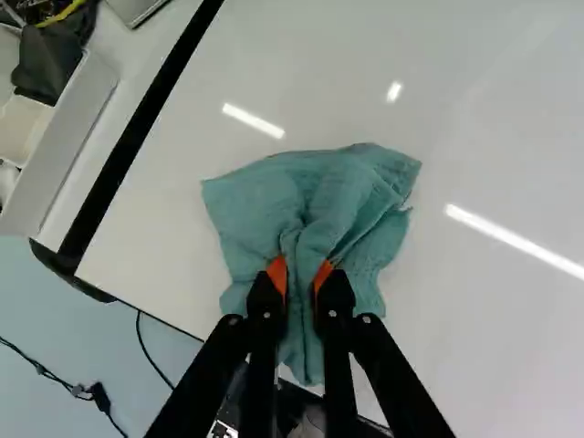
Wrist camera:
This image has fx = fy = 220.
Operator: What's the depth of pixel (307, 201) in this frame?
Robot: approx. 172 mm
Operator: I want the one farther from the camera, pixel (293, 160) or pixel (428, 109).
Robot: pixel (428, 109)
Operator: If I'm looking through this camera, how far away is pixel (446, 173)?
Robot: approx. 207 mm
